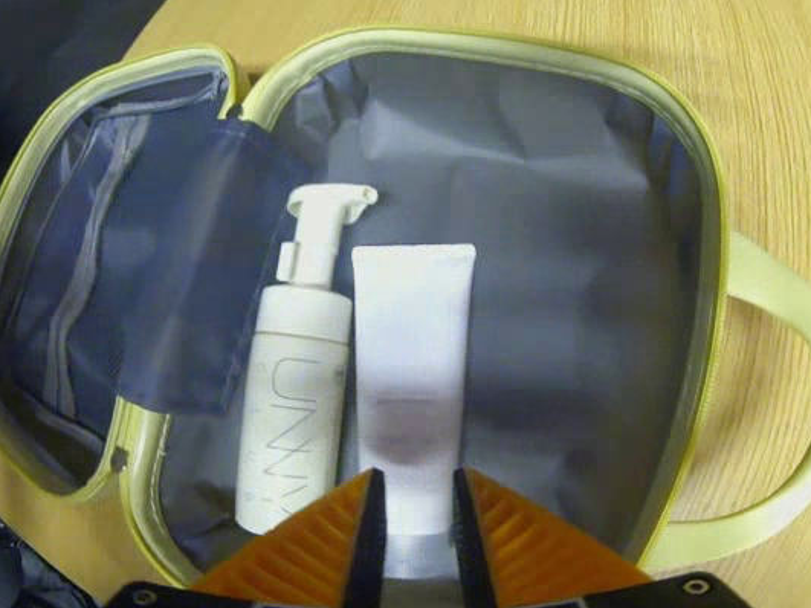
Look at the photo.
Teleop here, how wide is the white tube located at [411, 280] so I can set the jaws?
4.6 centimetres.
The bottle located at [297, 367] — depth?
19.3 centimetres.
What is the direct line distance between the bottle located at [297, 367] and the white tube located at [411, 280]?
6.8 centimetres.
